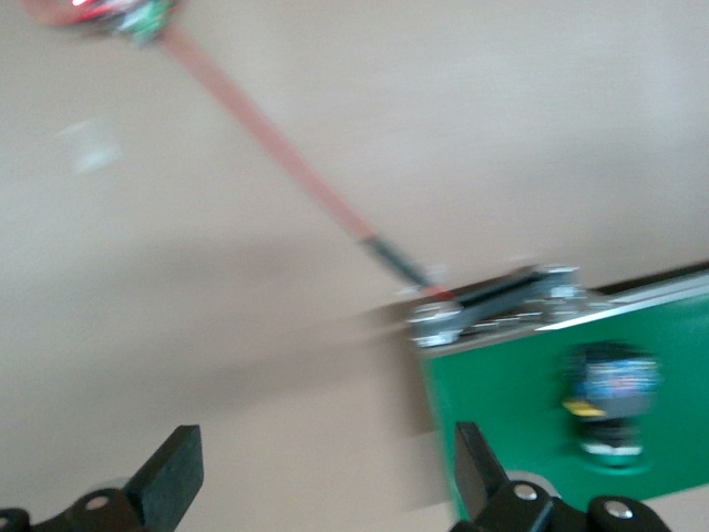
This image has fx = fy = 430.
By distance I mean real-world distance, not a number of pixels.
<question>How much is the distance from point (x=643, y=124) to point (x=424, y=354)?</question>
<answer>24 cm</answer>
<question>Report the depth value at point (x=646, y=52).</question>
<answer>31 cm</answer>
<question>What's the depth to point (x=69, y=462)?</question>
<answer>34 cm</answer>
